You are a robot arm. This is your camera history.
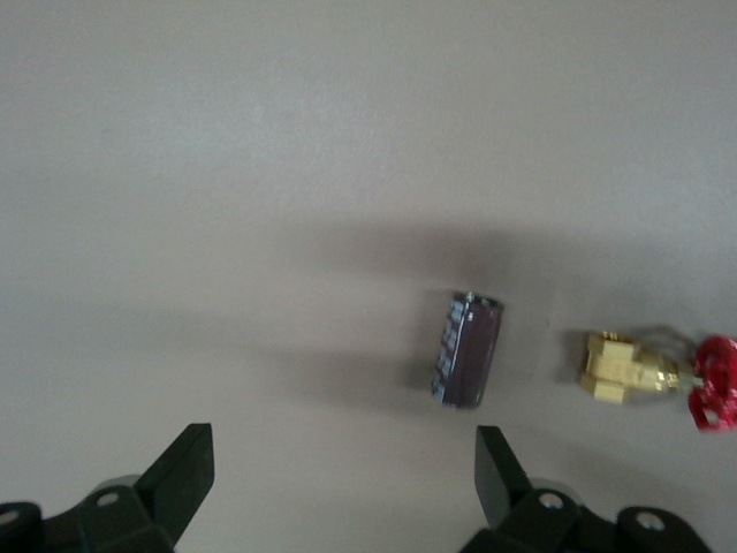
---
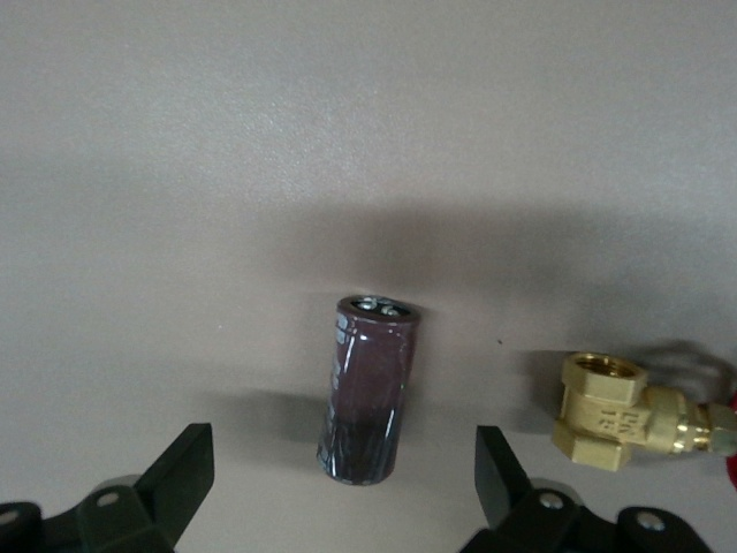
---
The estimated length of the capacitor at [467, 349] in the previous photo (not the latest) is 65 mm.
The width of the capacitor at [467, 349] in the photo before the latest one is 29 mm.
